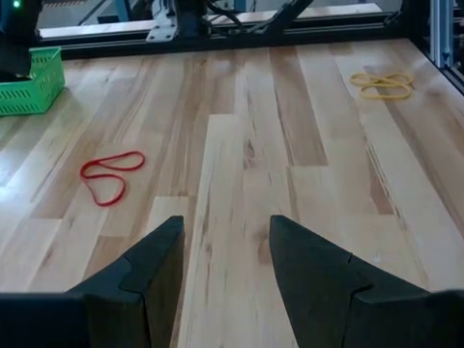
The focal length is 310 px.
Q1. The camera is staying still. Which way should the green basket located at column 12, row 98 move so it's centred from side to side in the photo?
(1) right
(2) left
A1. 1

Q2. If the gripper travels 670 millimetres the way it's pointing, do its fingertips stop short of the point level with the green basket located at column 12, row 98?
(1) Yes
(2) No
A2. 2

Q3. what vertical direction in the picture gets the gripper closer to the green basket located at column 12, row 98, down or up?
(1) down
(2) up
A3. 2

